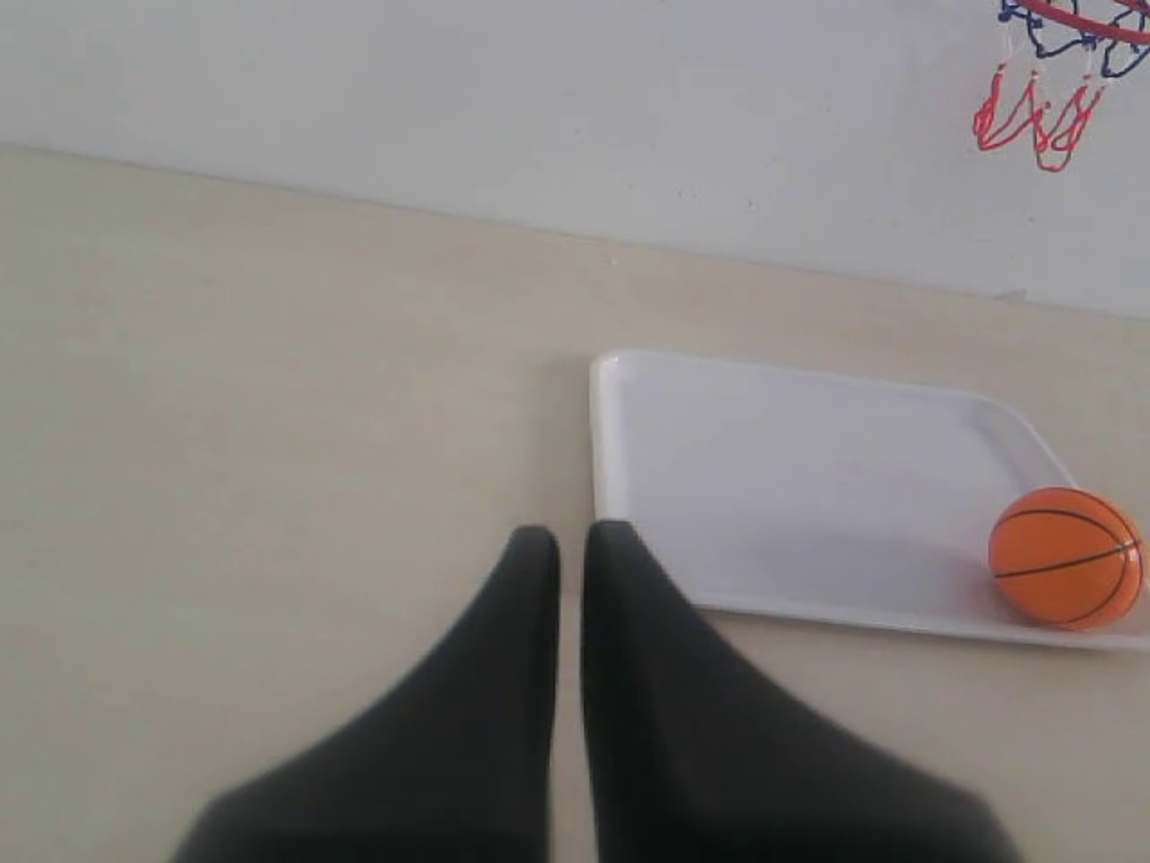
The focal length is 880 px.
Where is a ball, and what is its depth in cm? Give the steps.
Position in the image: (1064, 560)
Endpoints: (1067, 488), (1067, 630)
Span in the image = 630 - 488 = 142 px
Physical span ≈ 6.1 cm
Depth = focal length * physical span / span in the image = 880 * 6.1 / 142 = 37.8 cm
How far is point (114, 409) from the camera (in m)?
0.416
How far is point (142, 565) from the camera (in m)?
0.342
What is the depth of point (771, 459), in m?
0.464
